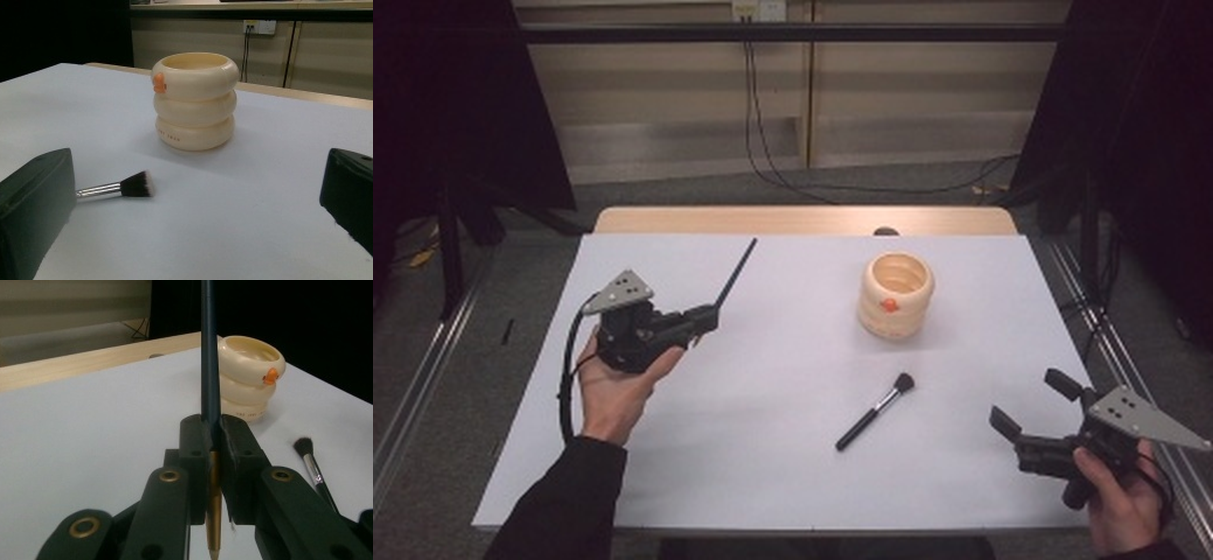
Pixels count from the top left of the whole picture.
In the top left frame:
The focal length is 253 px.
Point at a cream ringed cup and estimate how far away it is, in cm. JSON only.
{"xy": [196, 99], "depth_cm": 26.7}
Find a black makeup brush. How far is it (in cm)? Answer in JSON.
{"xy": [126, 186], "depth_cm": 24.1}
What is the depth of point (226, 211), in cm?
22.3
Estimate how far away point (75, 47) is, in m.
1.13
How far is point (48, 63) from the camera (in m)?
1.02
